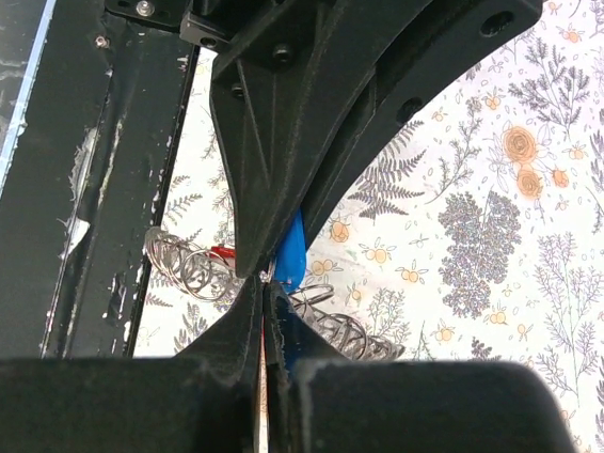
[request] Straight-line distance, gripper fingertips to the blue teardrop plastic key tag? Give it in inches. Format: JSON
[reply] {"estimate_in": 0.6}
